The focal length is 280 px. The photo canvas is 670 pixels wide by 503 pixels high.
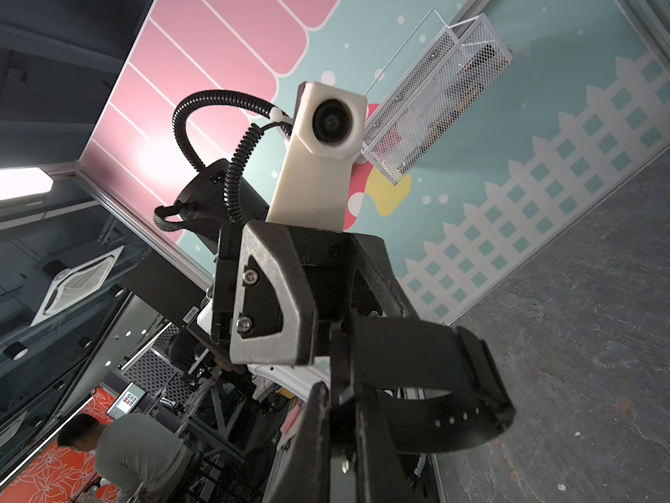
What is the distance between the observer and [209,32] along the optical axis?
0.596 meters

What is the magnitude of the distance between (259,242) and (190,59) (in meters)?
0.686

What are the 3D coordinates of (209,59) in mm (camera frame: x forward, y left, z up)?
(613, 278, 397)

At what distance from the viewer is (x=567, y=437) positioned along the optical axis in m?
0.352

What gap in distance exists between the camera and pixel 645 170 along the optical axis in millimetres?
502

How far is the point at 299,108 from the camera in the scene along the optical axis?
0.489 feet

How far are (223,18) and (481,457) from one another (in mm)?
882

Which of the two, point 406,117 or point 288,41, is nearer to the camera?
point 406,117

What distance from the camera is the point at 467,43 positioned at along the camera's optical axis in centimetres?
45.4

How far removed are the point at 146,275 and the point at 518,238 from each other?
1.031 meters

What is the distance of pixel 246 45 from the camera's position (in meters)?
0.595

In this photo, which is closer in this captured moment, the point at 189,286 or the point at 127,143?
the point at 127,143

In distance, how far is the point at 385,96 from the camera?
0.587 meters

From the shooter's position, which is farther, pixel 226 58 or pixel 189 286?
pixel 189 286

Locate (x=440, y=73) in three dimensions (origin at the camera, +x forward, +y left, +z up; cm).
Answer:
(45.0, -17.2, 27.1)

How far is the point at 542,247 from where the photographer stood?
594mm

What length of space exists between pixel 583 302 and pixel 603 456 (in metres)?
0.210
